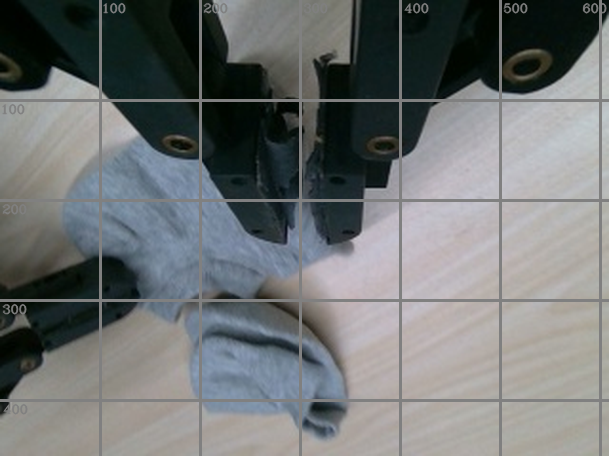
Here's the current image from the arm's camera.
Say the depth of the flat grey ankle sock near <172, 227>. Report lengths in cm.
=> 18.3
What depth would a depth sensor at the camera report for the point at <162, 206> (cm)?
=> 17.9
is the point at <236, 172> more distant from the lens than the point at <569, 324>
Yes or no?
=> No.
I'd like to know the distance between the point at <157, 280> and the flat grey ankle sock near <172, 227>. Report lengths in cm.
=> 3.3
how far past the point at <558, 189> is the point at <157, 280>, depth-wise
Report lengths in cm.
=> 5.4
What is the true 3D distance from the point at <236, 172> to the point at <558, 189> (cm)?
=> 12.9
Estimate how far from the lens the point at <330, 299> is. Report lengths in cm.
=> 19.4
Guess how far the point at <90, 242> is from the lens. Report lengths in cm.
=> 19.3
